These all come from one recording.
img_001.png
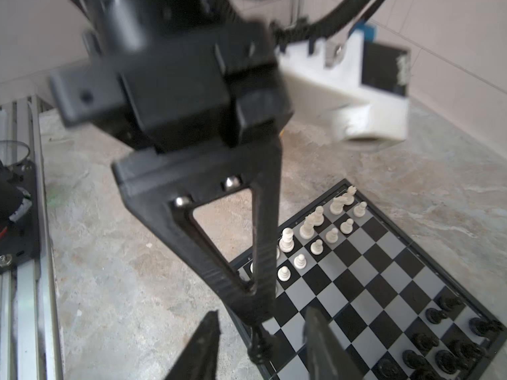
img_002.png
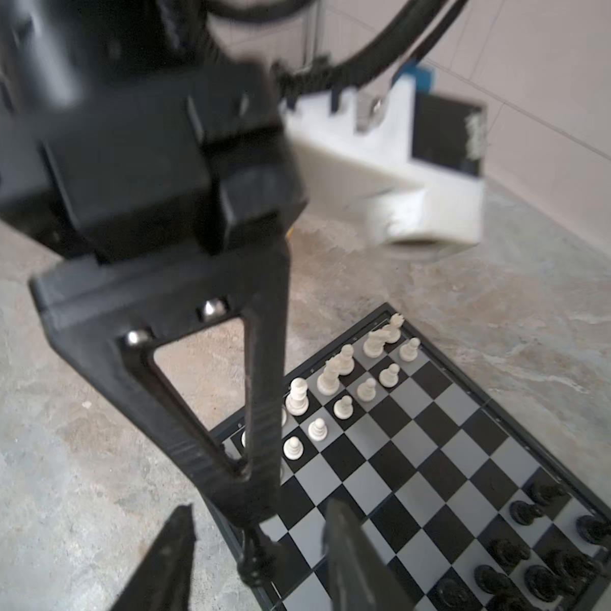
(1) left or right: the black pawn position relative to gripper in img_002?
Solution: Right
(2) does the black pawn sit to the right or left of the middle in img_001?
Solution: Right
